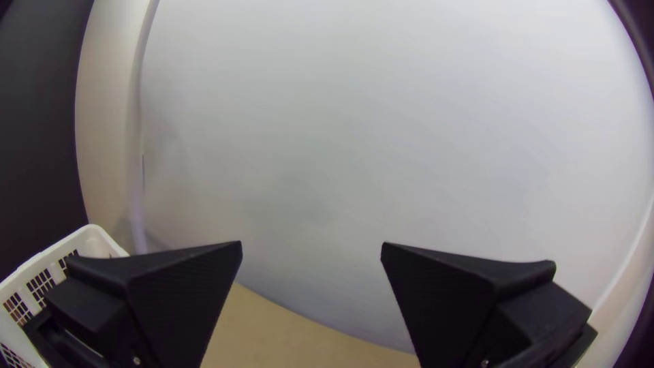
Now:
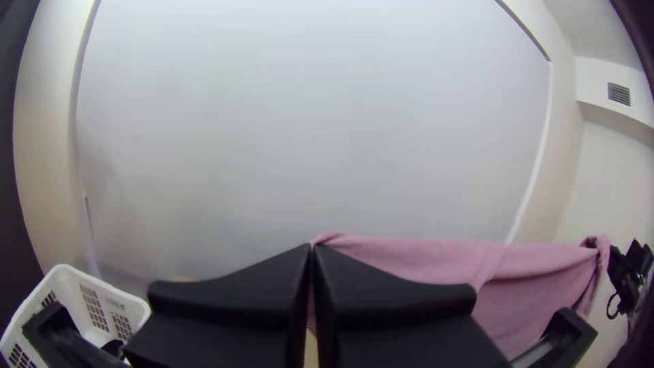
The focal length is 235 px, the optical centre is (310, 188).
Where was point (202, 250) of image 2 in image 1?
[267, 259]
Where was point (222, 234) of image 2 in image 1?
[298, 250]
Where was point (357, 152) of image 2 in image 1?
[503, 189]
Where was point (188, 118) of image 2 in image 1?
[285, 84]
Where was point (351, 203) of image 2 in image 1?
[473, 252]
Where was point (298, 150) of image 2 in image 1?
[436, 168]
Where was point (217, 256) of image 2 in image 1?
[284, 271]
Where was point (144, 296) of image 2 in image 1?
hidden
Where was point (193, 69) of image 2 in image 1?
[301, 19]
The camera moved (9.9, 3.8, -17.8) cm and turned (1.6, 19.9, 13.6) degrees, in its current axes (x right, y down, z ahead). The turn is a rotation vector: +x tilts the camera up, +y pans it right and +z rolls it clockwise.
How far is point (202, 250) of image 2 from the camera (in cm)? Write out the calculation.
Match in image 1: (267, 259)
Lens distortion: too large to triangulate
Estimated depth ~ 66.4 cm
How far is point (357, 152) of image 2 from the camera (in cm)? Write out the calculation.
Match in image 1: (503, 189)
Lens distortion: too large to triangulate
Estimated depth ~ 61.7 cm
